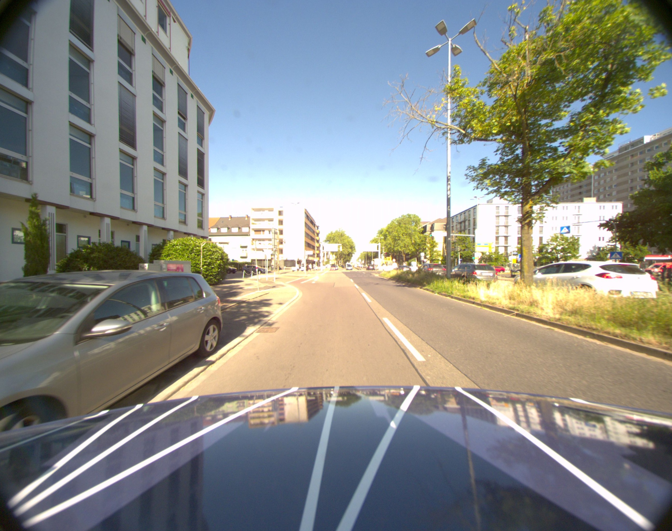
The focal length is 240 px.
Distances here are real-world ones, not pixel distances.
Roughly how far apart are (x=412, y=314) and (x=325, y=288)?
9682 mm

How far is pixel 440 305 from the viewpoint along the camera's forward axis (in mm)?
9250

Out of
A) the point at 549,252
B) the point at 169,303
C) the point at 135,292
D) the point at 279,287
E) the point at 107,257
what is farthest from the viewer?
the point at 549,252

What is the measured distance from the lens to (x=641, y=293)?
6.98 metres

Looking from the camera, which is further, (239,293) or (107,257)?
(239,293)

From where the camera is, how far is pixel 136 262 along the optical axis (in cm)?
955

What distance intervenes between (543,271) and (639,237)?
34.5m

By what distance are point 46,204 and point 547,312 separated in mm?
18119

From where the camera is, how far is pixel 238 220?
237 feet

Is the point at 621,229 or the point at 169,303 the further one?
the point at 621,229

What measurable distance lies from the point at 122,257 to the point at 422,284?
14.9 meters

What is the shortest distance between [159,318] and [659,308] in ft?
26.8

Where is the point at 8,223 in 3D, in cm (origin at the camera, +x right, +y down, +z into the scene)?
(-1317, -181, 947)

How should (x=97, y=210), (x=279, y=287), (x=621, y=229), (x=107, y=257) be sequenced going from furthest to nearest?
(x=621, y=229), (x=279, y=287), (x=97, y=210), (x=107, y=257)

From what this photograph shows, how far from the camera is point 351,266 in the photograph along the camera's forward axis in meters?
70.4

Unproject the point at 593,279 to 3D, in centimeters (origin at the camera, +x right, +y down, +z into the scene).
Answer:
(820, 38, 756)

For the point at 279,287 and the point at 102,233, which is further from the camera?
the point at 279,287

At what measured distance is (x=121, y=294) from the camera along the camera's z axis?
2705 millimetres

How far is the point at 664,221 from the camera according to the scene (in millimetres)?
25281

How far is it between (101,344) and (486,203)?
77.9 m

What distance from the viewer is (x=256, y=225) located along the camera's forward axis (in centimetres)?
6633

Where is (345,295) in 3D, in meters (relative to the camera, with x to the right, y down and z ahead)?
(0.44, 1.48, 12.95)

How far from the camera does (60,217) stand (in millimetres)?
11258
